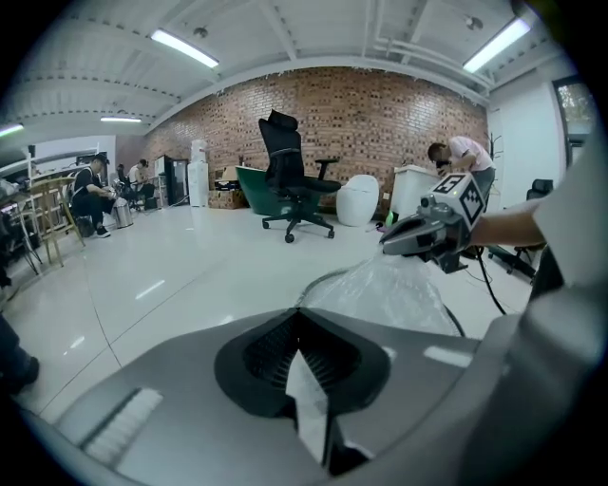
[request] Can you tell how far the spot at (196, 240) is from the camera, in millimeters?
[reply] About 973 millimeters
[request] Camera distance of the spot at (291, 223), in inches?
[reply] About 43.0 inches
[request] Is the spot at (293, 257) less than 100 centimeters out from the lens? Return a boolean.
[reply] True
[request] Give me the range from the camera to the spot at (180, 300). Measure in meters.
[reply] About 0.441 meters
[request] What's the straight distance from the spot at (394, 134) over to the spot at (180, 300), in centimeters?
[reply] About 275.4 centimeters
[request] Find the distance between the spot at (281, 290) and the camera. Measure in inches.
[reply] About 22.3 inches
